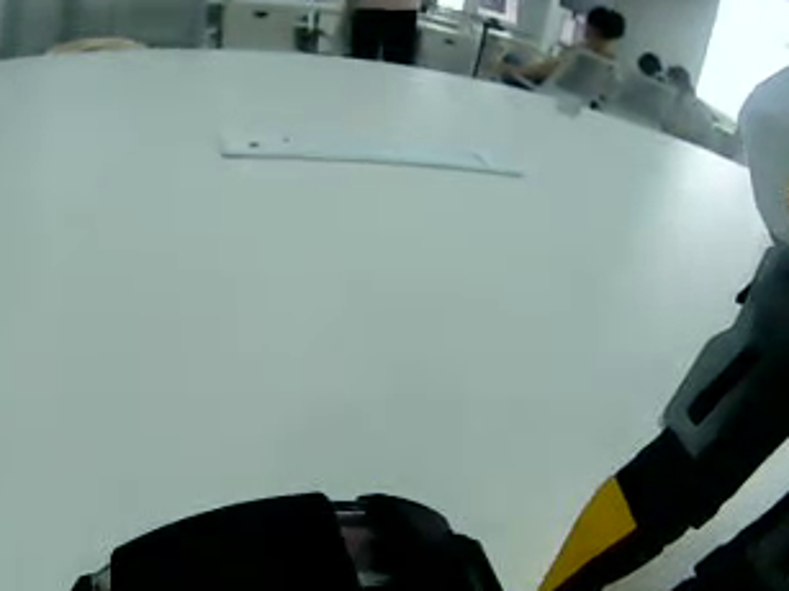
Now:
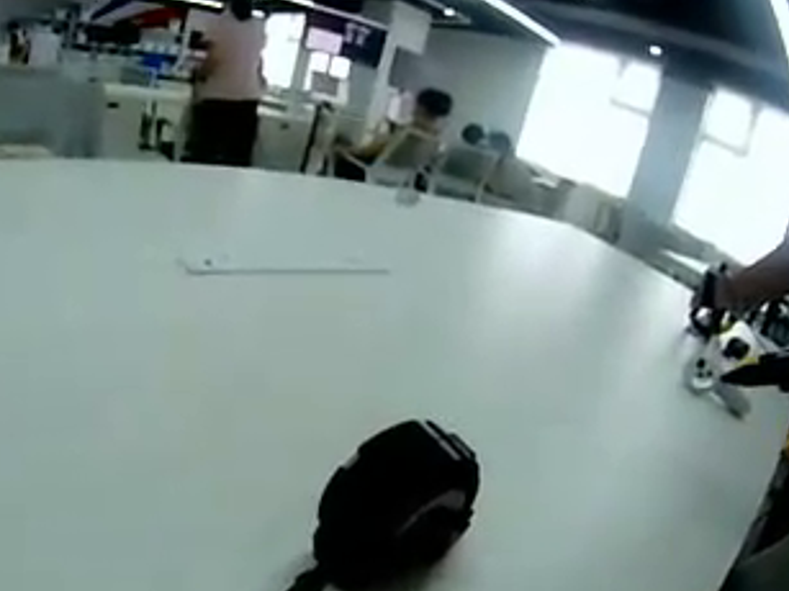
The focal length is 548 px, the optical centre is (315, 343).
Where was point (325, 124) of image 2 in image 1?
[493, 43]
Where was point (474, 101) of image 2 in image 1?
[650, 31]
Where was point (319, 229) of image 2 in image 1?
[444, 121]
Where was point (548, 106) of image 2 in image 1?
[728, 45]
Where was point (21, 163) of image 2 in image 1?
[104, 54]
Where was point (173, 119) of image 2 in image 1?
[328, 30]
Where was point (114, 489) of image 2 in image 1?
out of view
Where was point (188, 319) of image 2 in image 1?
[184, 211]
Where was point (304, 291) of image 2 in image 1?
[388, 185]
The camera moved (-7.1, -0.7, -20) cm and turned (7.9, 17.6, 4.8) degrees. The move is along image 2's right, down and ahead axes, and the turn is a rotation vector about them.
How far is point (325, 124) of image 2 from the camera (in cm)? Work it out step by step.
Match in image 1: (493, 43)
Lens distortion: too large to triangulate
Estimated depth ~ 366.7 cm
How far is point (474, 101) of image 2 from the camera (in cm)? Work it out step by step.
Match in image 1: (650, 31)
Lens distortion: too large to triangulate
Estimated depth ~ 601.4 cm
